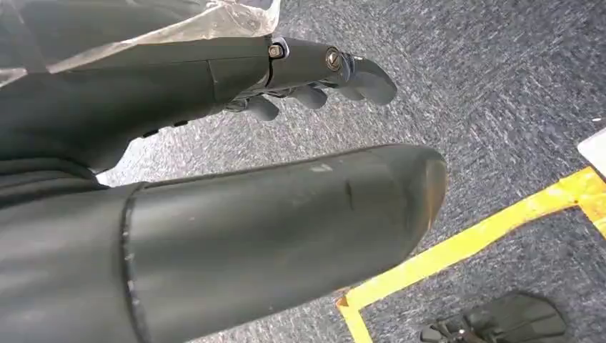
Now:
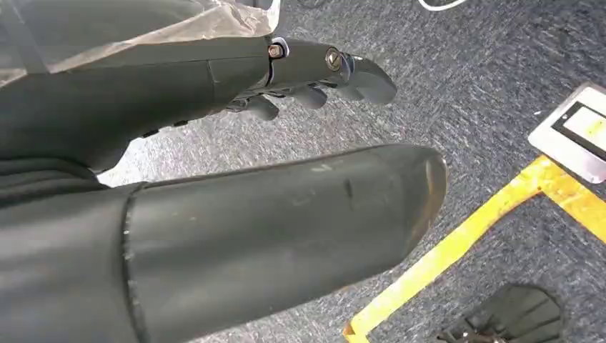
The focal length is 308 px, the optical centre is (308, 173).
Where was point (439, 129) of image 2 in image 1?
[478, 119]
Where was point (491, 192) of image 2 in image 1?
[520, 196]
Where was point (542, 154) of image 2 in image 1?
[588, 166]
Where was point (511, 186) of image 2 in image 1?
[544, 194]
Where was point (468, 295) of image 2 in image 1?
[471, 293]
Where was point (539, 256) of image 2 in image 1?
[557, 270]
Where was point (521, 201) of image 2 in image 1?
[551, 211]
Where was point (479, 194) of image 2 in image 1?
[508, 195]
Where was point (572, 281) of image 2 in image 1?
[585, 301]
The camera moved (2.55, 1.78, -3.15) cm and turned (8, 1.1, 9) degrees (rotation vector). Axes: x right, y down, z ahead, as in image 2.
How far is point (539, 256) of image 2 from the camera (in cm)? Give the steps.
Same point in image 1: (557, 270)
Lens distortion: small
Corrected for the turn = (557, 270) rotated by (-8, -1.1, -9) degrees = (574, 275)
Disparity in x = 574 − 539 = 35 px
Pixels from centre = 574 − 308 = 266 px
Depth = (focal length × move right − pixels from centre × move ahead) ÷ disparity = (308 × 2.55 − 266 × (-3.15)) ÷ 35 = (785.4 − (-837.9)) ÷ 35 = 1623.3 ÷ 35 = 46.4 cm
